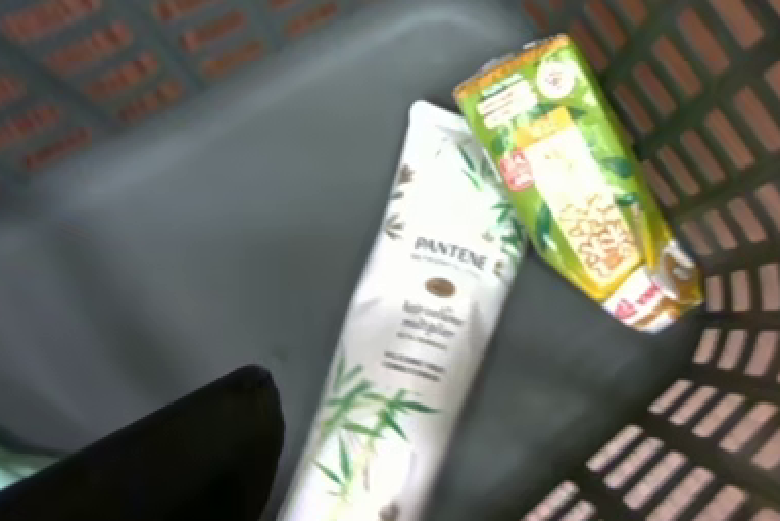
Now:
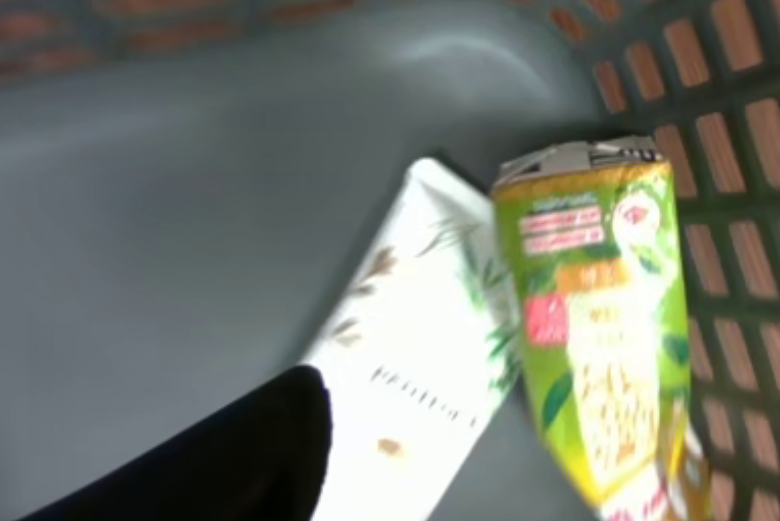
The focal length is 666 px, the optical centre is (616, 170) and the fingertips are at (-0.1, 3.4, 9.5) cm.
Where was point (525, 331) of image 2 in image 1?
[505, 181]
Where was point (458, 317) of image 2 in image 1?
[467, 197]
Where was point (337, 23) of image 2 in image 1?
[332, 28]
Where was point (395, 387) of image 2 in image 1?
[433, 249]
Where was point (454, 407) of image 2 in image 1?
[479, 254]
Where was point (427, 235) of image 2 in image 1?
[432, 150]
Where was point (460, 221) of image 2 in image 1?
[455, 138]
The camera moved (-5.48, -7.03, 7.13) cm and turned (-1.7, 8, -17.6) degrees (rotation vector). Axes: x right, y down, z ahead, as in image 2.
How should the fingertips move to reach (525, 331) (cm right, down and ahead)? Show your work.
Match in image 1: (505, 181)
Lens distortion: small
Without the rotation = (505, 181) rotated by (1.7, -8, 17.6) degrees = (413, 112)
Parallax in y = 112 − 331 = -219 px
Pixels from centre = 112 − 170 = -58 px
Depth = (focal length × move down − pixels from centre × move ahead) ÷ parallax = (666 × (-7.03) − (-58) × 7.13) ÷ (-219) = (-4681.98 − (-413.54)) ÷ (-219) = -4268.44 ÷ (-219) = 19.5 cm
Right of the camera = (x − centre x) × depth ÷ focal length = (525 − 616) × 19.5 ÷ 666 = -2.7 cm
Down from the camera = (y − centre y) × depth ÷ focal length = (331 − 170) × 19.5 ÷ 666 = 4.7 cm
Offset = (right, down, depth) − fingertips = (-2.7, 4.7, 19.5) − (-0.1, 3.4, 9.5) = (-2.6, 1.3, 10.0) cm
Between the fingers? no
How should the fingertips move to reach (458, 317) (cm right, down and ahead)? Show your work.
Match in image 1: (467, 197)
Lens distortion: small
Without the rotation = (467, 197) rotated by (1.7, -8, 17.6) degrees = (369, 115)
Parallax in y = 115 − 317 = -202 px
Pixels from centre = 115 − 170 = -55 px
Depth = (focal length × move down − pixels from centre × move ahead) ÷ parallax = (666 × (-7.03) − (-55) × 7.13) ÷ (-202) = (-4681.98 − (-392.15)) ÷ (-202) = -4289.83 ÷ (-202) = 21.2 cm
Right of the camera = (x − centre x) × depth ÷ focal length = (458 − 616) × 21.2 ÷ 666 = -5.0 cm
Down from the camera = (y − centre y) × depth ÷ focal length = (317 − 170) × 21.2 ÷ 666 = 4.7 cm
Offset = (right, down, depth) − fingertips = (-5.0, 4.7, 21.2) − (-0.1, 3.4, 9.5) = (-4.9, 1.3, 11.7) cm
Between the fingers? no
